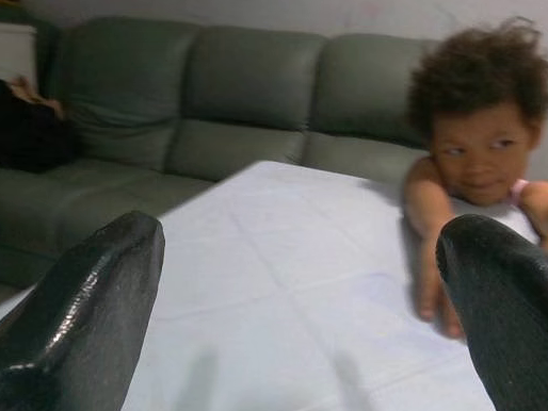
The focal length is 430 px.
Pixel (316, 318) and pixel (428, 198): which is further from the camera? Pixel (428, 198) is farther.
Say the depth of pixel (385, 358). I'd say 296 mm.
I'd like the distance from the camera to pixel (528, 260). Roughly 73 mm.
Tell me how far into the scene pixel (264, 404) sits, measured from the camera. Around 247 mm.
What's the camera depth reading for pixel (323, 215)? Estimated at 531 mm.
Find the depth of pixel (504, 147). Roughly 544 mm.
